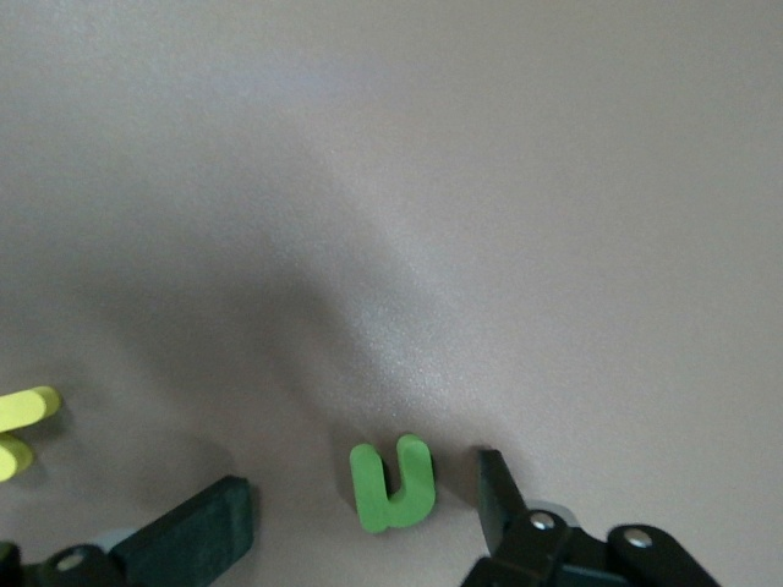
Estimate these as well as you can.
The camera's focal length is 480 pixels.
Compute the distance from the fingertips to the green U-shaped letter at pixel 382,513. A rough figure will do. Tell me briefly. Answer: 3 centimeters.
